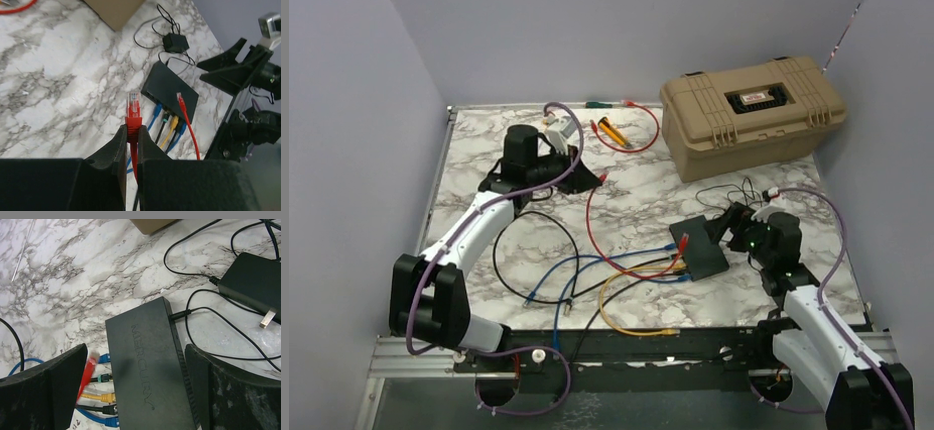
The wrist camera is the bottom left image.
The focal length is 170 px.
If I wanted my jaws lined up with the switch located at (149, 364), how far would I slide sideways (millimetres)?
16 to the right

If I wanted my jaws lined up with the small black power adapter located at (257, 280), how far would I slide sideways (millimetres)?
120 to the right

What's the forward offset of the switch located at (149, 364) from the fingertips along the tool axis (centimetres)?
2

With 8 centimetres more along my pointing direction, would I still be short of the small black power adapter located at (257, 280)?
No

